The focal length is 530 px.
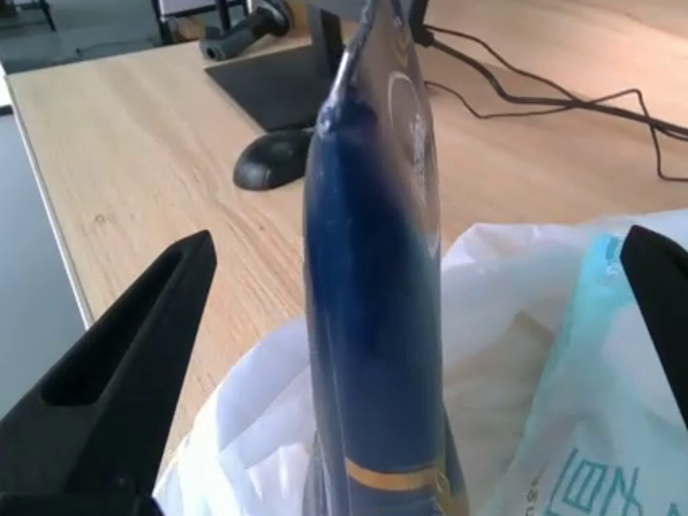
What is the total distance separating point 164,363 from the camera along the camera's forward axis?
0.315ft

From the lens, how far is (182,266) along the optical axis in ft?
0.35

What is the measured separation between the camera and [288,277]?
1.067 ft

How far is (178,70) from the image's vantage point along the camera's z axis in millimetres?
645

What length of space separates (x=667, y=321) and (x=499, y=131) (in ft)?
1.29

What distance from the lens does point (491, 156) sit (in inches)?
16.99

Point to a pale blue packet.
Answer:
(628, 414)

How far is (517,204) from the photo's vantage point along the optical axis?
37.3 centimetres

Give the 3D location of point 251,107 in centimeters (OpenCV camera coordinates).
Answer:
(-8.8, -14.6, 52.9)

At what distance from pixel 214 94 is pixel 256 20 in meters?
0.22

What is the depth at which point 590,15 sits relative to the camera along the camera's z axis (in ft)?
1.60

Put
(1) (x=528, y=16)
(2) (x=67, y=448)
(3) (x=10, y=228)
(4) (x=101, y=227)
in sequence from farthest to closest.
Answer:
(3) (x=10, y=228) > (1) (x=528, y=16) > (4) (x=101, y=227) > (2) (x=67, y=448)

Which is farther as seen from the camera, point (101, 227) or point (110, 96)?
point (110, 96)

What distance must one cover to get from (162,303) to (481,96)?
49.5 cm

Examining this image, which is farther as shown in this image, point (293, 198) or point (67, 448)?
point (293, 198)

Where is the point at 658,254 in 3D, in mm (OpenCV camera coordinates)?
(65, -1, 105)

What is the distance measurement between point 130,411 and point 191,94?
0.54m

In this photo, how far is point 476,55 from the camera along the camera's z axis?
61.9cm
